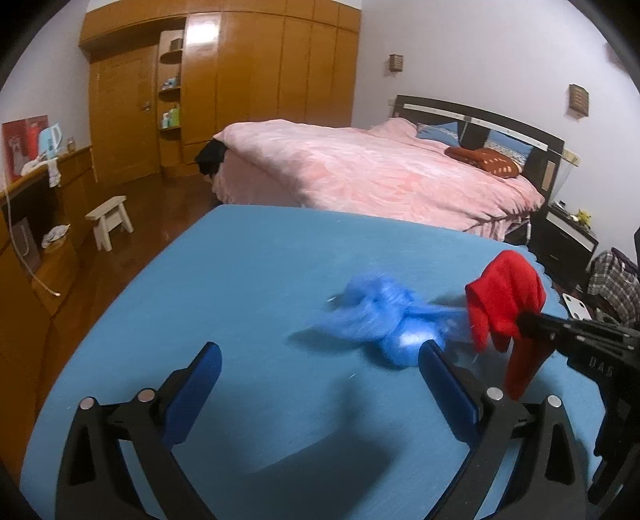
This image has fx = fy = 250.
I want to know how far the spot at pixel column 161, row 371 is from the camera. Reply in plain English. Measured from the camera, the spot at pixel column 161, row 371 is 146 mm away.
Along the viewing direction, how far away is the spot at pixel column 242, row 136? Reply in plain English. The distance from the camera to the spot at pixel column 242, row 136 is 1021 mm.
Tell me the distance from the camera to the spot at pixel column 396, row 431. Reply in plain English. From where the picture was taken, the spot at pixel column 396, row 431 is about 130 mm away.
